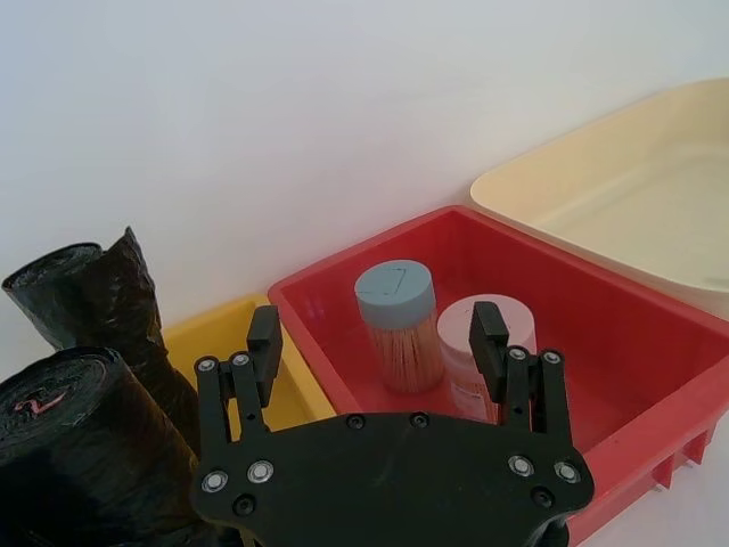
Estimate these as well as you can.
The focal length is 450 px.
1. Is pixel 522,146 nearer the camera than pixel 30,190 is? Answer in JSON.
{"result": false}
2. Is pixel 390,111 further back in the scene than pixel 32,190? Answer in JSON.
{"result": true}
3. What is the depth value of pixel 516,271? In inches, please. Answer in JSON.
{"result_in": 13.1}
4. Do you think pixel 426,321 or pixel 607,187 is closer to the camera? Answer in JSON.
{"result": "pixel 426,321"}
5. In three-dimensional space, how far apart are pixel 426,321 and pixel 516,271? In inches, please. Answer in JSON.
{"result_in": 3.7}
